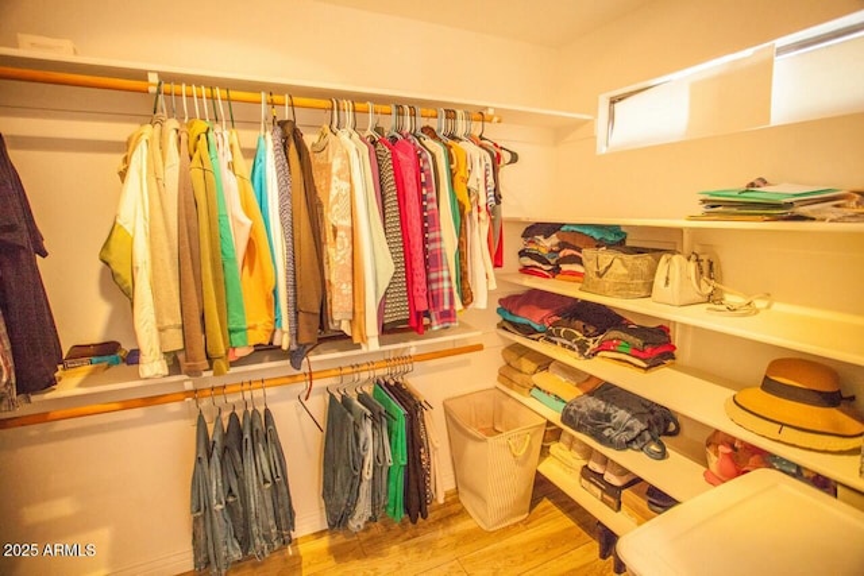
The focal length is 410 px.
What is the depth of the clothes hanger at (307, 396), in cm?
198.2
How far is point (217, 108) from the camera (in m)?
1.604
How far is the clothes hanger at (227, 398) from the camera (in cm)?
179.7
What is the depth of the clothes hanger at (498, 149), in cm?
189.6
